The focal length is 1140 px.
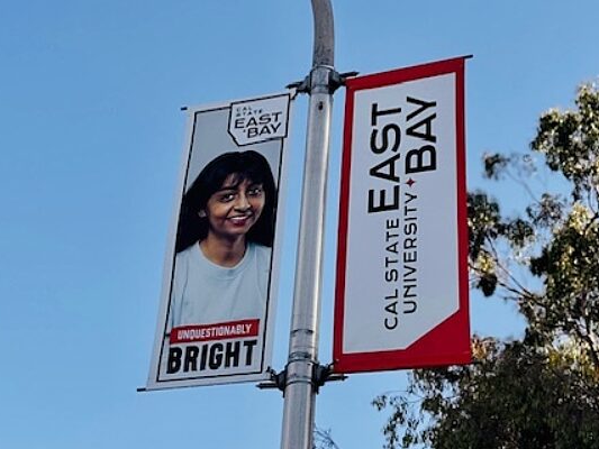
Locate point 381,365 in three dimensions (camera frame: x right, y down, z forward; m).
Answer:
(0.39, 0.66, 5.33)

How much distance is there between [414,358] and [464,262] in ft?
1.87

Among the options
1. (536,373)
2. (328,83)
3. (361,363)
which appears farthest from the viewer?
(536,373)

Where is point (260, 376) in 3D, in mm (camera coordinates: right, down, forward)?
(-189, 734, 5471)

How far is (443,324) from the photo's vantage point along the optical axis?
534 cm

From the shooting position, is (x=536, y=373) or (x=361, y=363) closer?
(x=361, y=363)

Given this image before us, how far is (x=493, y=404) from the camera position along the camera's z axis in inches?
625

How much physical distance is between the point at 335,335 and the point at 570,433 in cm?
1042

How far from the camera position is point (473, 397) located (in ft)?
53.8

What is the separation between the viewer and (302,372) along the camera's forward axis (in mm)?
5309

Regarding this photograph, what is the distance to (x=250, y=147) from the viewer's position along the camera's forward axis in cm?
635

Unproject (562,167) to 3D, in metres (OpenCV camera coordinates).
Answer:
(4.64, -1.00, 20.00)

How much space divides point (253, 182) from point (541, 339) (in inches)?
509

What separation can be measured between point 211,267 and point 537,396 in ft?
34.7

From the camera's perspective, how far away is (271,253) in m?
5.88

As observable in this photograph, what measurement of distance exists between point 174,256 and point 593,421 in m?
10.5

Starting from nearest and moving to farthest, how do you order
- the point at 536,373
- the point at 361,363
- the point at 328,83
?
the point at 361,363, the point at 328,83, the point at 536,373

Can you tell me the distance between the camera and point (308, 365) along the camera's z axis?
534 centimetres

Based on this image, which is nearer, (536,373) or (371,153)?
(371,153)

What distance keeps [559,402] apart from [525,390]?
483 mm

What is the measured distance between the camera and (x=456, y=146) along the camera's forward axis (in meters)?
5.94

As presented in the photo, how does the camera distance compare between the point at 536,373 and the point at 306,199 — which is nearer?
the point at 306,199

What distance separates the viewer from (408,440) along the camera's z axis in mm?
17015
